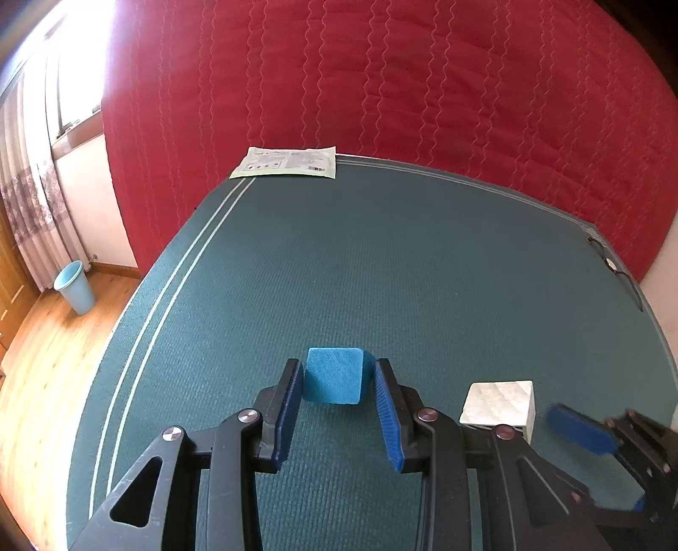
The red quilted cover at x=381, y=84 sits 311 millimetres from the camera.
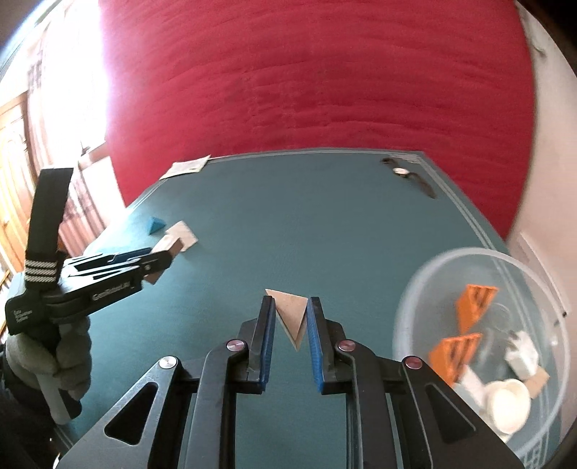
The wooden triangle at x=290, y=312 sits 121 millimetres from the camera.
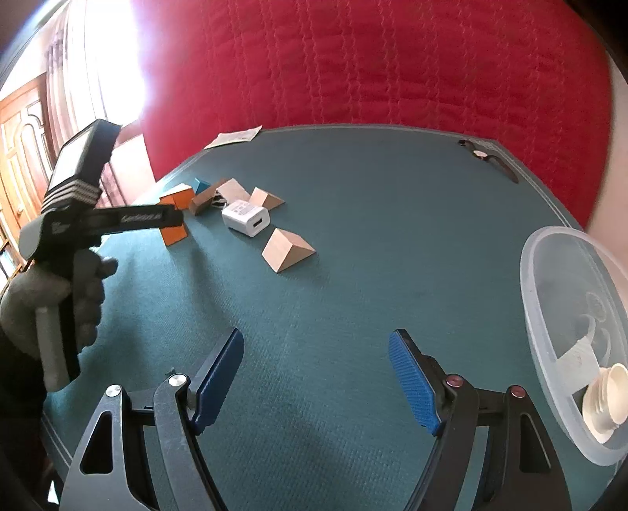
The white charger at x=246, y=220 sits 217 millimetres from the camera.
